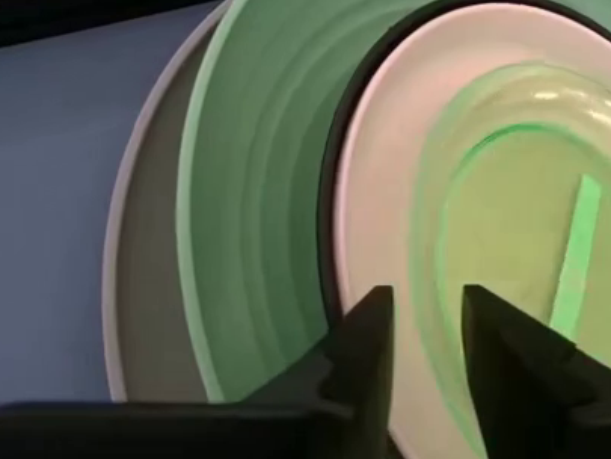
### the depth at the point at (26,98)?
146 mm

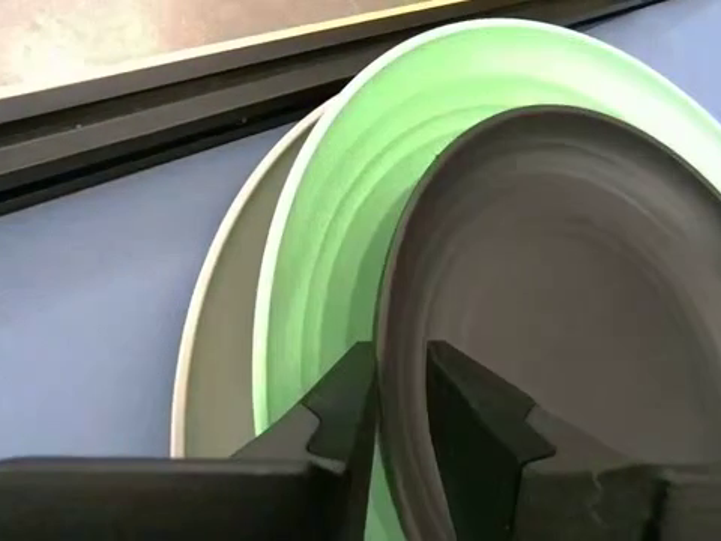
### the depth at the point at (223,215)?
150 mm

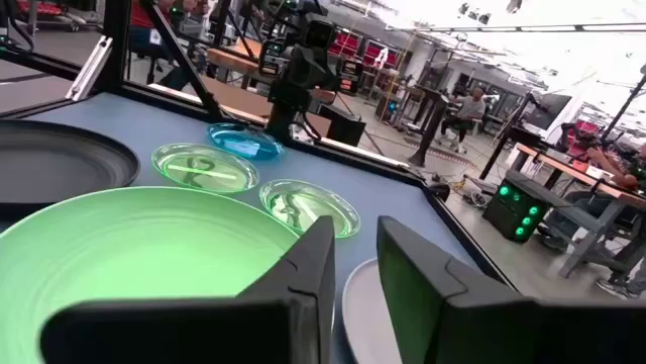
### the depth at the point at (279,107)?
737 mm

